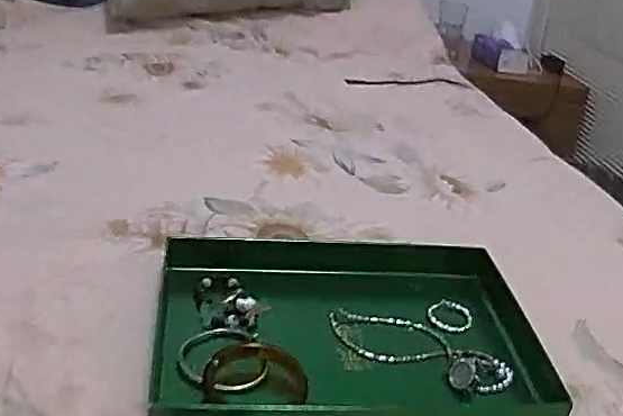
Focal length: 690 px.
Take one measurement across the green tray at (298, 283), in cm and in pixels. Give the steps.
True span ≈ 31.1 cm
Edge pixels: (155, 338), (543, 350)
Apparent span = √((543 − 155)² + (350 − 338)²) = 388 px
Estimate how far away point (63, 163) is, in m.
0.785
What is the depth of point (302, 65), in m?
1.202
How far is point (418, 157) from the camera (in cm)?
89.2
